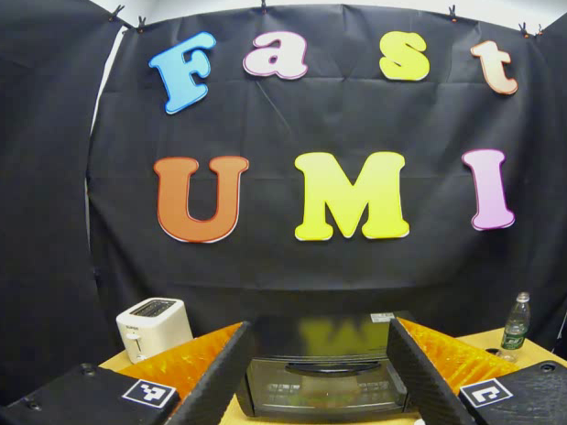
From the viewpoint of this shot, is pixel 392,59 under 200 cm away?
yes
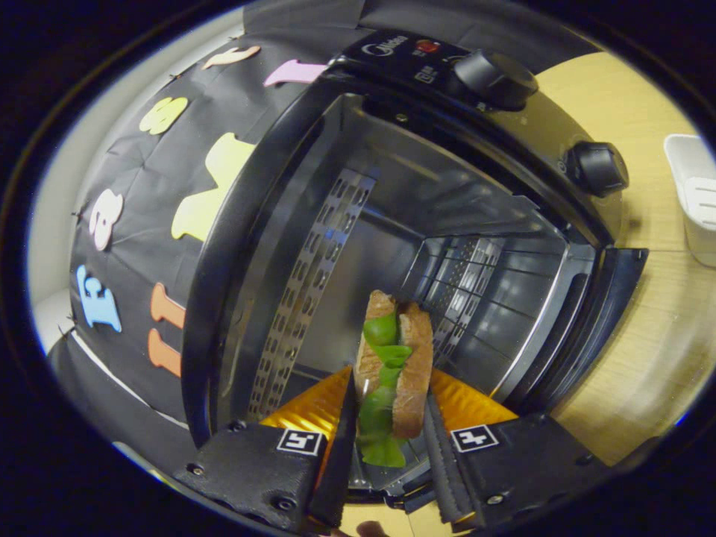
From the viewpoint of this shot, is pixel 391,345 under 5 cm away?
no
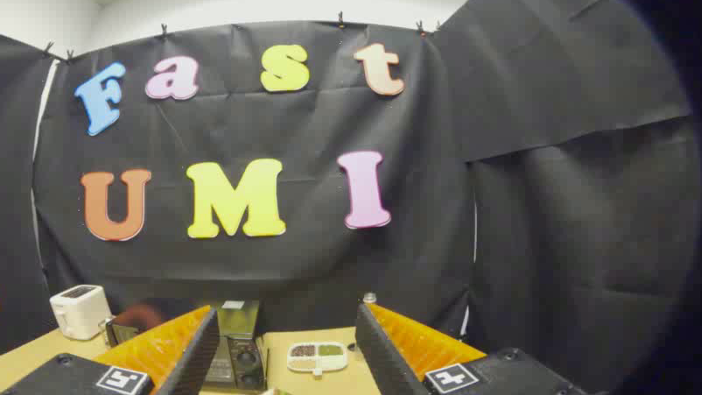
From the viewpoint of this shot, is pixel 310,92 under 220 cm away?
yes
